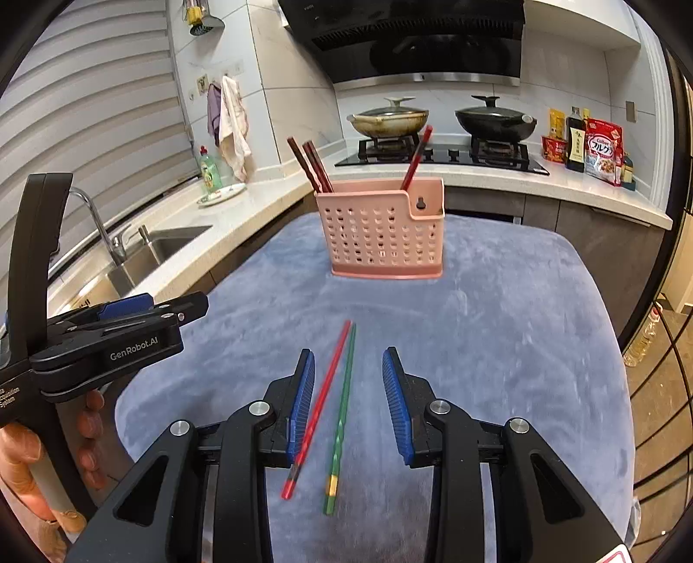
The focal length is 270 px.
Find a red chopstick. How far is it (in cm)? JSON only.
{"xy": [318, 407], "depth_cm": 26.5}
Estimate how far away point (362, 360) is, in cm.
31.1
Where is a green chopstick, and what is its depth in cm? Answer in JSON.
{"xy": [342, 412], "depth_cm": 25.9}
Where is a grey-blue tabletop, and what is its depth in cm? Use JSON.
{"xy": [520, 312], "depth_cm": 32.2}
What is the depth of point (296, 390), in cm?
9.1
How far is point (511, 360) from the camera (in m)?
0.269
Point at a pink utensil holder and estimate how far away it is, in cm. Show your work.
Position in the image: (383, 230)
Edge pixels: (323, 231), (443, 227)
Size in pixels = √((443 − 323)² + (231 − 227)²) = 120 px
True size ≈ 18.0 cm
Distance = focal length × true size / size in pixels = 270 × 18.0 / 120 = 40.5 cm
